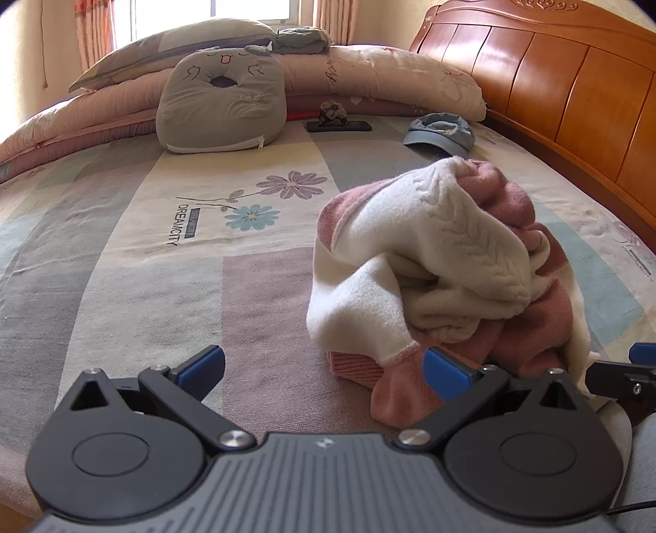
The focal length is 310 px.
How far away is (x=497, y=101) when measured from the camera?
35.13 inches

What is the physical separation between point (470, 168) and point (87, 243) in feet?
1.558

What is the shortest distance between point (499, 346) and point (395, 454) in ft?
0.687

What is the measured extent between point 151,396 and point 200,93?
0.713 meters

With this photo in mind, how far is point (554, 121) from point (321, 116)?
747mm

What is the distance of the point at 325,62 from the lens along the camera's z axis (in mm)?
713

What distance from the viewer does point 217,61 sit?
58.7 cm

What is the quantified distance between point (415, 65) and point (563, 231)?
2.410ft

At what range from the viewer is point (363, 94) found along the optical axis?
79.5cm

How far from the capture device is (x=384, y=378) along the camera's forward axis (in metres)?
0.203

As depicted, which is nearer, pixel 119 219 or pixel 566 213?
pixel 119 219

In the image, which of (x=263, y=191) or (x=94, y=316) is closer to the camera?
(x=94, y=316)

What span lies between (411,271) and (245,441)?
0.169m

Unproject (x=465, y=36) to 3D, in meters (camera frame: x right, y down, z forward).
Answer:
(0.658, -1.124, 0.977)

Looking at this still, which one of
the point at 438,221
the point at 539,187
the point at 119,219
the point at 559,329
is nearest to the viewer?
the point at 438,221

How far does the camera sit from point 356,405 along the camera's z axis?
214 millimetres

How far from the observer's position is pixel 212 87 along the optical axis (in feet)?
1.926

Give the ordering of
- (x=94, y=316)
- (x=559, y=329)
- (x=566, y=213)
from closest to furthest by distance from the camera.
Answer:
1. (x=559, y=329)
2. (x=94, y=316)
3. (x=566, y=213)

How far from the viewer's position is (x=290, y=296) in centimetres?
29.6

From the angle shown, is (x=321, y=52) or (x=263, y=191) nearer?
(x=263, y=191)

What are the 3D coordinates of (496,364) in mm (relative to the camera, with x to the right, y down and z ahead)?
(144, 74, 219)

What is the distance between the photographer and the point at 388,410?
0.623 ft

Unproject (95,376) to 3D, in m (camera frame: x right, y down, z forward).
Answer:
(-0.076, 0.033, 0.076)
